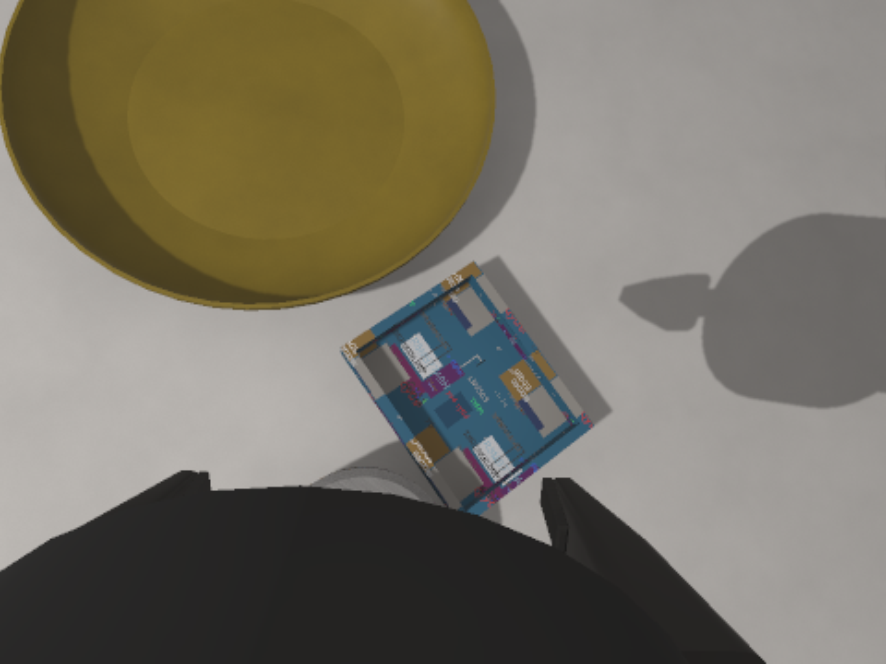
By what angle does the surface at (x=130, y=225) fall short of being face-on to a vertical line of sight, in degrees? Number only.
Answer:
22
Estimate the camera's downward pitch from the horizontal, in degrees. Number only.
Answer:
75
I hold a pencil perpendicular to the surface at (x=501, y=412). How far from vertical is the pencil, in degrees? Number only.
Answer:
0
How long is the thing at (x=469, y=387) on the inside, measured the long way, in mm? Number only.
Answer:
96
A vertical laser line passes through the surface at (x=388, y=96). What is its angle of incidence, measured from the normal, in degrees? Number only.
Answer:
0
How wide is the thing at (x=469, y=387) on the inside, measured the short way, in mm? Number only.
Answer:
74
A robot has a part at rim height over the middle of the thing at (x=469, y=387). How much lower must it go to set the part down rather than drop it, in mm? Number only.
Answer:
13
